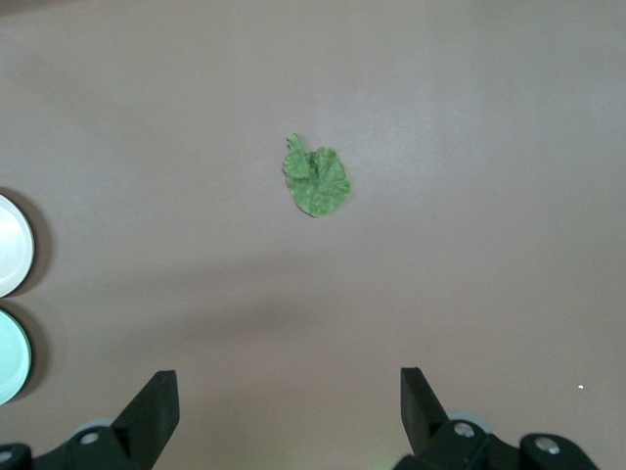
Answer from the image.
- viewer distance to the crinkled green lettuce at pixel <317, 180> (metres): 0.651
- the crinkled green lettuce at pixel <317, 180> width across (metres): 0.100
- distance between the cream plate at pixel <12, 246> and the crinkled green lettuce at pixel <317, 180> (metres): 0.537
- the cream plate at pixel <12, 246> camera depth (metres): 0.644
